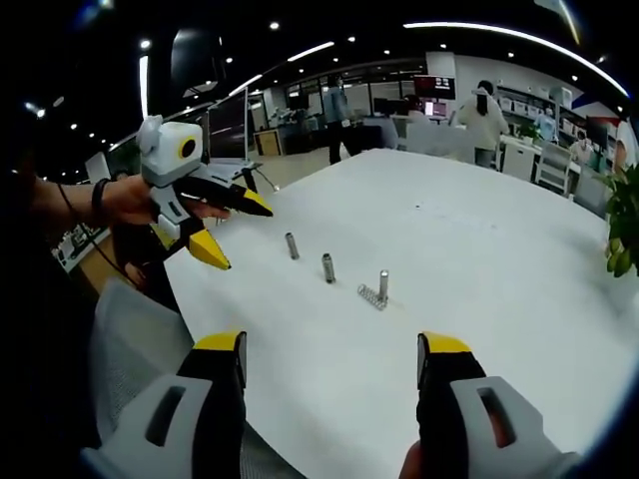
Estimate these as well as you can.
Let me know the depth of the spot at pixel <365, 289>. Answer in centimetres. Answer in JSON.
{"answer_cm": 33.4}

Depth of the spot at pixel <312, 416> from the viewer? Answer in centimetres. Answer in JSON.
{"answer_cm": 18.5}

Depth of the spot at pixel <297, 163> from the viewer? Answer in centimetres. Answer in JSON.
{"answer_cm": 408.5}

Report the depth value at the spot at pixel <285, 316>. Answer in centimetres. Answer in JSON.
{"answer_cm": 31.3}

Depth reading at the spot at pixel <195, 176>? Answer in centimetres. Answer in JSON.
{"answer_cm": 22.3}

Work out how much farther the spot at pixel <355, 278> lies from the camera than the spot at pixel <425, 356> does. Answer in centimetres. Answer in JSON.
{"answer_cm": 28.2}

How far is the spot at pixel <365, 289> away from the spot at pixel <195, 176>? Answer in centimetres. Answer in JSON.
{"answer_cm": 30.4}

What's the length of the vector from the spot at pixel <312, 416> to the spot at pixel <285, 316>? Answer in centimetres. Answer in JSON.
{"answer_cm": 16.2}

